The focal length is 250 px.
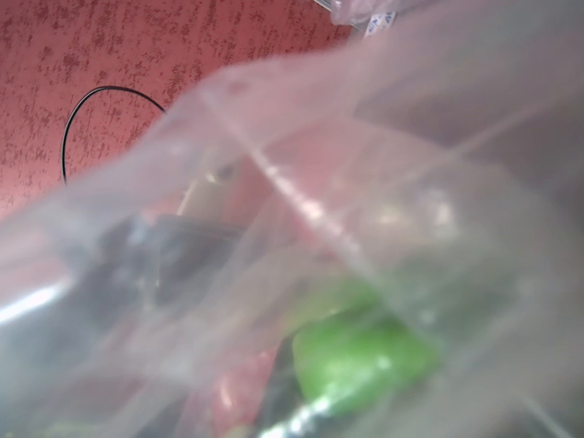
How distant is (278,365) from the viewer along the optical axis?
0.200 metres

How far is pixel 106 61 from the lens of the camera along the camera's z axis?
0.492m

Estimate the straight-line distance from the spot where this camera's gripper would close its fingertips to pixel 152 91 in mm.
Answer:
590

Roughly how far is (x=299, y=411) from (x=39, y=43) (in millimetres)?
693

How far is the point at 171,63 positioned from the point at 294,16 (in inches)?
10.99

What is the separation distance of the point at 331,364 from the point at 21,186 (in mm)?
667

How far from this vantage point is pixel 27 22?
1.506 ft

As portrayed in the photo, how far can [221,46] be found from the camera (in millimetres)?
524

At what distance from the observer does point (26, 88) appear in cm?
47.9

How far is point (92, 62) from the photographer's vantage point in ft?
1.603

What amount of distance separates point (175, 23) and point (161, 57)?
69 millimetres

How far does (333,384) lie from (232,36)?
0.607 m

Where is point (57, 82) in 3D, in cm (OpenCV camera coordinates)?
(-43.9, -24.1, 48.5)

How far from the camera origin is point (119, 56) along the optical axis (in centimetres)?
49.4

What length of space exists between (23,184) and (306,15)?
0.662 metres

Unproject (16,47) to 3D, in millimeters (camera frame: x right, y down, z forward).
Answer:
(-492, -286, 464)

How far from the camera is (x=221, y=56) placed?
1.730 ft

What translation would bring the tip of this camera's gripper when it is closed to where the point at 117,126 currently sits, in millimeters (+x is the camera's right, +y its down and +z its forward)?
(-359, -226, 422)

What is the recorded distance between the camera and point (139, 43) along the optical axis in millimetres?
496

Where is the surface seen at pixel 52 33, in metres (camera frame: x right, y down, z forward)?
(-0.437, -0.316, 0.469)
